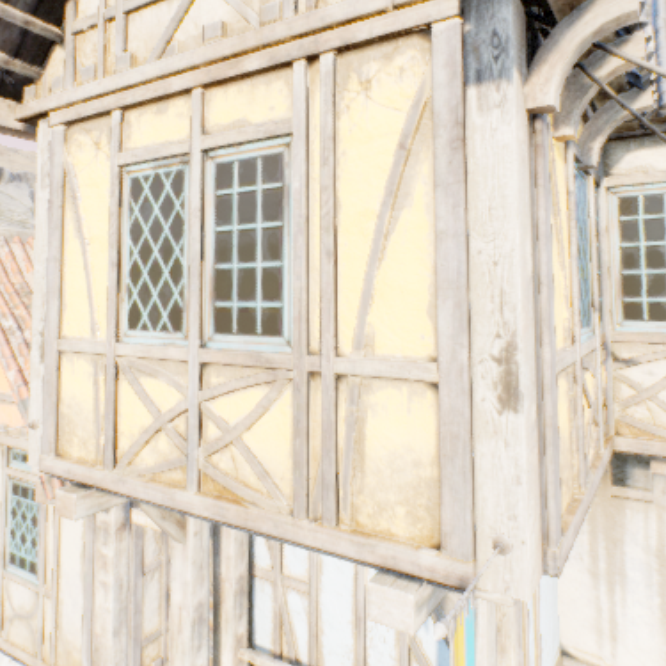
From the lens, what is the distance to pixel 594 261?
4786mm

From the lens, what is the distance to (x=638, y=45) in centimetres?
315

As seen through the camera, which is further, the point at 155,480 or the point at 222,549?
the point at 222,549

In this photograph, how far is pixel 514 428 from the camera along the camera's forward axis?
2.85 m

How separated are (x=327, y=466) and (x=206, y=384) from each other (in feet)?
3.43

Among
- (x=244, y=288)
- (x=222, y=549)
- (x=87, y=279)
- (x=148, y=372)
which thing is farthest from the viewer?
(x=222, y=549)

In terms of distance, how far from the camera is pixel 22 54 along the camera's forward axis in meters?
4.46

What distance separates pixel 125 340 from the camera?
4.28 m

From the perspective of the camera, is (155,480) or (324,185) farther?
(155,480)

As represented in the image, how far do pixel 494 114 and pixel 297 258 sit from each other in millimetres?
1363

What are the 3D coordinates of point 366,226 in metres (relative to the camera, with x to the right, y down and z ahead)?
(0.19, -0.61, 3.18)

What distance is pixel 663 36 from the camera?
205 inches

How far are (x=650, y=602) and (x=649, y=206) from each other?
381 centimetres

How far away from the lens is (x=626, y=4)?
2601 millimetres

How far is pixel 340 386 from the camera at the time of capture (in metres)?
3.34

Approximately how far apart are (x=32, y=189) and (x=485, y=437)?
171 ft

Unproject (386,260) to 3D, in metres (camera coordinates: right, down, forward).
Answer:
(0.29, -0.41, 3.13)

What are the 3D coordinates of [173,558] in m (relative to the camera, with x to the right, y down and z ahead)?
(-1.51, 2.07, 5.64)

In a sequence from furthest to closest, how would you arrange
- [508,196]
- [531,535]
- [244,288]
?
[244,288] → [531,535] → [508,196]

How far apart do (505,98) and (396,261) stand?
1.00 meters

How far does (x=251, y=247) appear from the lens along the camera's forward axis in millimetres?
3611

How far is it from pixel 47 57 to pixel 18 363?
3.72m
